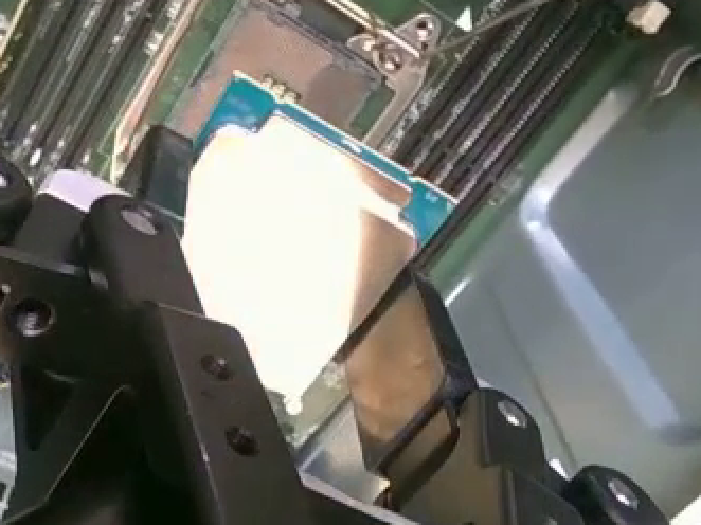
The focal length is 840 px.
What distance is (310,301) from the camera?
14.9cm

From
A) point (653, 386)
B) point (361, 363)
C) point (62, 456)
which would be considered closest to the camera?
point (62, 456)

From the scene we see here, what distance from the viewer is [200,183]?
139 mm

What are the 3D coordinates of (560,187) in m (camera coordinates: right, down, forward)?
(0.069, -0.025, 0.288)

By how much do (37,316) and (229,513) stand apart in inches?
1.69

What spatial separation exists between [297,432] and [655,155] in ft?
0.560

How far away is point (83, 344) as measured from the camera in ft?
0.327

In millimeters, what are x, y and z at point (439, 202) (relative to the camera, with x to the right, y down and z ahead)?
(15, -10, 145)

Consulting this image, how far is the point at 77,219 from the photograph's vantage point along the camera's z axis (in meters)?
0.112

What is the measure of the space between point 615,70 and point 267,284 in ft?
0.581

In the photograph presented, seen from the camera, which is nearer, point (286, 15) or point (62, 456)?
point (62, 456)

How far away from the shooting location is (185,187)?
127mm

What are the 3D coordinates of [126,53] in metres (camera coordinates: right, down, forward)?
(-0.069, -0.064, 0.253)

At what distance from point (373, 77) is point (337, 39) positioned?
16mm

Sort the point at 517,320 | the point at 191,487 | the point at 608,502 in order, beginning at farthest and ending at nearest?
the point at 517,320 → the point at 608,502 → the point at 191,487

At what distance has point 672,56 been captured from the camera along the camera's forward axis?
0.262m

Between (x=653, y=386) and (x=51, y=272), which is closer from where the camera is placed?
(x=51, y=272)

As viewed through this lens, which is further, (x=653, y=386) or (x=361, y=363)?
(x=653, y=386)

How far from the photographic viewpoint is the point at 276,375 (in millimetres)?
154

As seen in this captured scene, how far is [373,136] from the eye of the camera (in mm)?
278

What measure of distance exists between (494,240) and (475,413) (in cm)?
18.2

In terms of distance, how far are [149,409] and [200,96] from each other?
0.194m

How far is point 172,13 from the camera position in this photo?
0.252 meters
